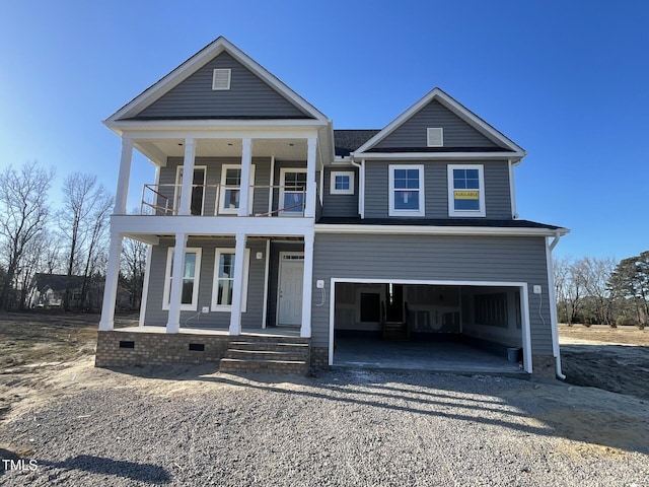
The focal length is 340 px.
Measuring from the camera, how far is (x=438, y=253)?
9.26 m

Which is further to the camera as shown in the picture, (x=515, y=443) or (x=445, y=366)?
(x=445, y=366)

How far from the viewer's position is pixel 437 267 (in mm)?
9211

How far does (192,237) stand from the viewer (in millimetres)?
11250

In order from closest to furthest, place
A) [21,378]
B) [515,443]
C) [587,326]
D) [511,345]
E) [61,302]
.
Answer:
[515,443] → [21,378] → [511,345] → [587,326] → [61,302]

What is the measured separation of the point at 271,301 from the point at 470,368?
243 inches

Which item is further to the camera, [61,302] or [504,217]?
[61,302]

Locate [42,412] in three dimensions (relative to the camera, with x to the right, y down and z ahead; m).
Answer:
(-4.61, 2.75, 5.56)

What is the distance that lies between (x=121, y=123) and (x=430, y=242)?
30.6ft

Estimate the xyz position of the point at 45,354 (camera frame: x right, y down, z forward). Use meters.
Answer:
(-8.82, 3.51, 10.77)

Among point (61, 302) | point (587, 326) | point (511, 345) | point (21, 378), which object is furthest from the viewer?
point (61, 302)

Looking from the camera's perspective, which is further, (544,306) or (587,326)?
(587,326)

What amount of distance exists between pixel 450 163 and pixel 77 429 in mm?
11148

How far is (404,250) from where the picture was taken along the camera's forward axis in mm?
9297

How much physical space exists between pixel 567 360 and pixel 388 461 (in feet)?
33.8

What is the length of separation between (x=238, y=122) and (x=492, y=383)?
9.27m

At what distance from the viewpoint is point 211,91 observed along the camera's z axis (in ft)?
33.2

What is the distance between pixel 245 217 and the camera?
9297 millimetres

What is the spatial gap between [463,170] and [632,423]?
7.60 meters

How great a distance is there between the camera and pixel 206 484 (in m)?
3.55

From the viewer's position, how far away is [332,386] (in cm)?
734

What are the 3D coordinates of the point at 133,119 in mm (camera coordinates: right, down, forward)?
(-5512, -3582, 9836)

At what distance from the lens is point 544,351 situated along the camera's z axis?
8.75 metres
